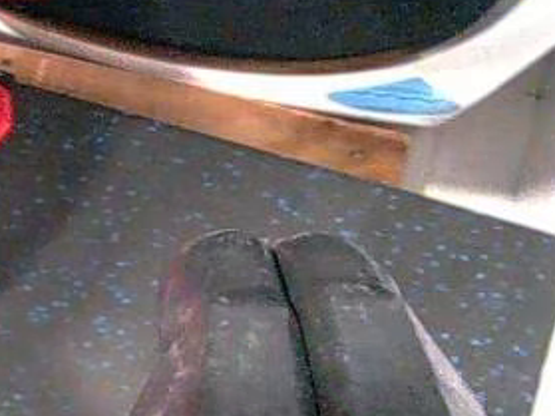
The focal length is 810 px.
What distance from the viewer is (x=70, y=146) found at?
0.651 metres

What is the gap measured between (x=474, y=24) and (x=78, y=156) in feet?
1.136

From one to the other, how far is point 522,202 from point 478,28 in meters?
0.376

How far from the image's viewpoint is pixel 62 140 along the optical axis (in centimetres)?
65.1

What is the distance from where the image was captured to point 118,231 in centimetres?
64.2

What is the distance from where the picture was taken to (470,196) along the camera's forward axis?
0.791m

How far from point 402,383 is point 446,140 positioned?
2.407 ft

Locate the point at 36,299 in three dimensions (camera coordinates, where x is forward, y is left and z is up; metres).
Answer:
(0.629, 0.194, -0.075)

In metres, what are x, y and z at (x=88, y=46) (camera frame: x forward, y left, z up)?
(0.645, 0.154, 0.132)

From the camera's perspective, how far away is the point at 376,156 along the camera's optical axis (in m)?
0.738

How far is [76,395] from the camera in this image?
0.620m

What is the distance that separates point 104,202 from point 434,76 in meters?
0.269

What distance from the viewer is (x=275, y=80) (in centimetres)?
60.9

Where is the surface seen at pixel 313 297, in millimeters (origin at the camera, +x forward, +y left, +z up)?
(75, -3, -8)

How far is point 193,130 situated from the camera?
71.8cm

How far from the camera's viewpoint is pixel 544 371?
66.0cm

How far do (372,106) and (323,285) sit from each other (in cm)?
61.2
